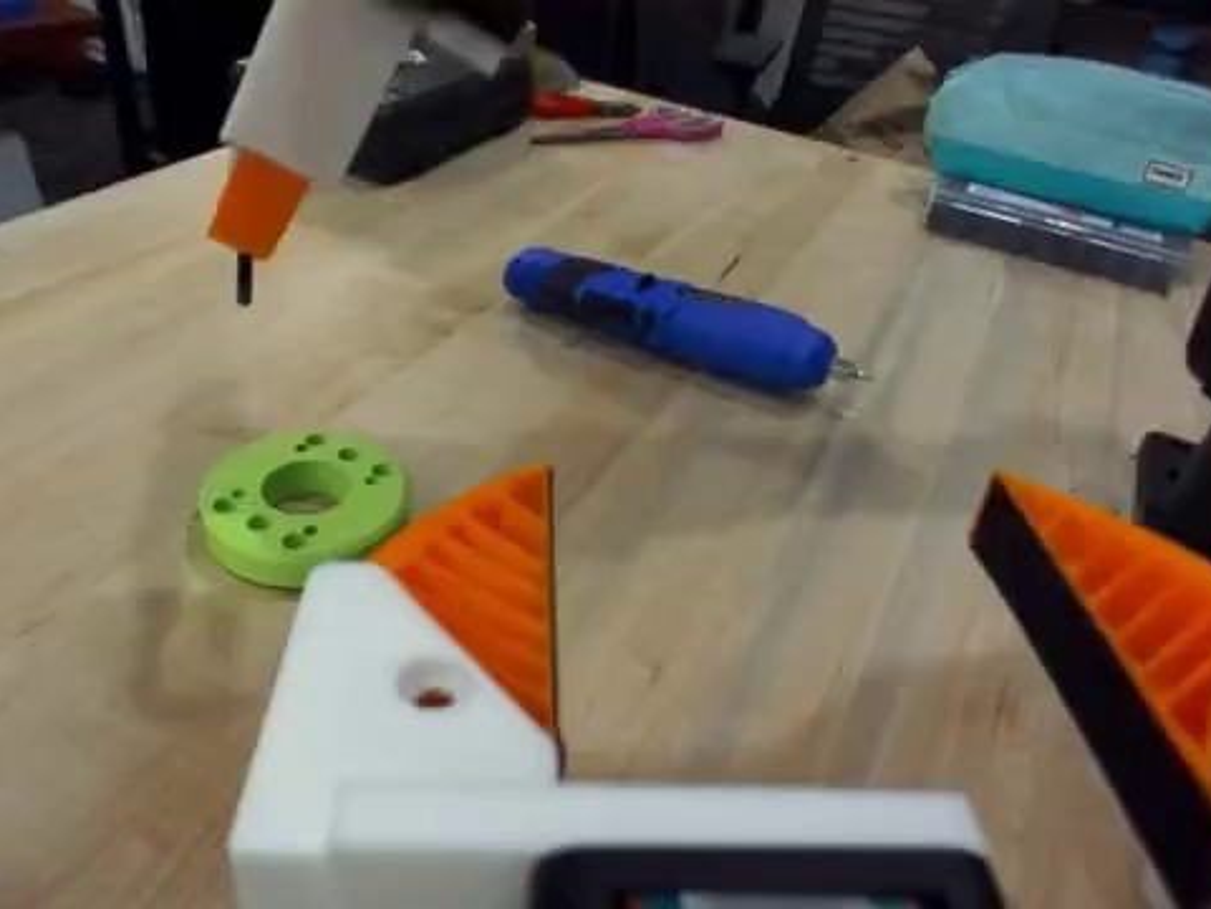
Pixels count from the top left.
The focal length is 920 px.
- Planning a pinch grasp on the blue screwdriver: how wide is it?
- approx. 43 mm
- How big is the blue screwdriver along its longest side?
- approx. 228 mm
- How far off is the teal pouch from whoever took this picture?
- approx. 709 mm
